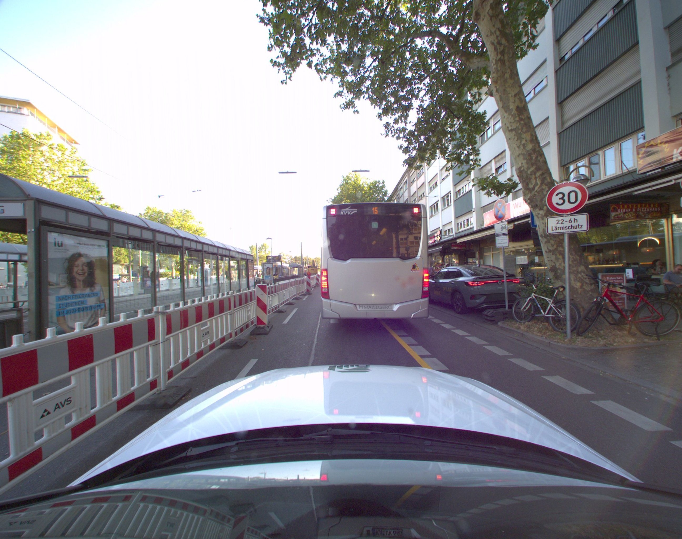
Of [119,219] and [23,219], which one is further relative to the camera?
[119,219]

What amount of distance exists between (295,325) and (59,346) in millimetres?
4356

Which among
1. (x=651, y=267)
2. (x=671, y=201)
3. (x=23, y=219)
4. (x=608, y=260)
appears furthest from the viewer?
(x=608, y=260)

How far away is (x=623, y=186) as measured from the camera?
7413 mm

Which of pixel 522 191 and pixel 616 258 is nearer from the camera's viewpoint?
pixel 522 191

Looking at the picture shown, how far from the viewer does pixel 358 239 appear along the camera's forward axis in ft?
19.2

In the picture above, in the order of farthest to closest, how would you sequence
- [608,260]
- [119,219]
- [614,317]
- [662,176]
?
[608,260]
[662,176]
[119,219]
[614,317]

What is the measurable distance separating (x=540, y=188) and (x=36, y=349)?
933cm

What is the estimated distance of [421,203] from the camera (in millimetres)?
5893

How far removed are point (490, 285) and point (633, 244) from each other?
45.6 ft

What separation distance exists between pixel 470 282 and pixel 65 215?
9463 mm

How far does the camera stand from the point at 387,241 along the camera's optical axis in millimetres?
5815

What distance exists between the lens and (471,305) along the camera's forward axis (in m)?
7.88

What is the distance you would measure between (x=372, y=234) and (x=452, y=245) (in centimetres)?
1601

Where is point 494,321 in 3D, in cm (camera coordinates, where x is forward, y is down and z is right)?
(684, 142, 399)

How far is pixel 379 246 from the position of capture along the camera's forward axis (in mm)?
5868

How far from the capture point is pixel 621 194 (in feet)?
24.2

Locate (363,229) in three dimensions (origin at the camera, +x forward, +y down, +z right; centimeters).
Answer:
(584, -86, 40)

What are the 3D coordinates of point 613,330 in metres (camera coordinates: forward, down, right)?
(4.97, 1.20, 5.22)

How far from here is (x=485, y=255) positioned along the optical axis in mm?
18473

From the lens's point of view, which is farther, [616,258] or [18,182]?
[616,258]

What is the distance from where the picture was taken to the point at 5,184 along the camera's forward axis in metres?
4.00

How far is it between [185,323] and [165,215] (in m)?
66.7
